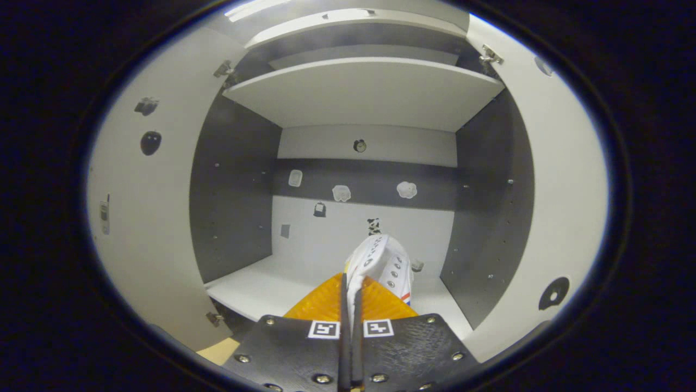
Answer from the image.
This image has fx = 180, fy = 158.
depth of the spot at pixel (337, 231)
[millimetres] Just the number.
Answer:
455
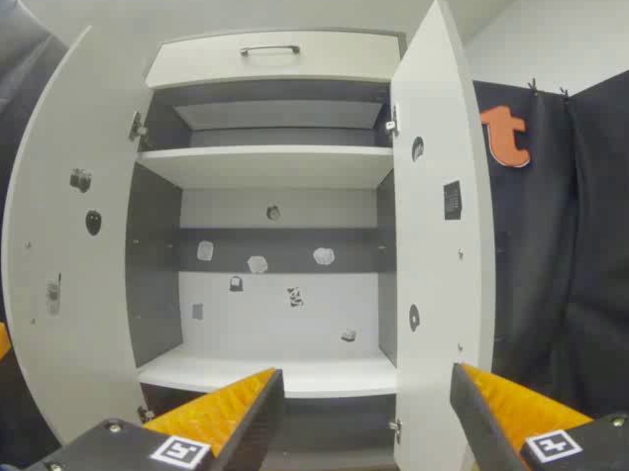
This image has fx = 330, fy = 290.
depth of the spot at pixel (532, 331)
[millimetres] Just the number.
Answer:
984
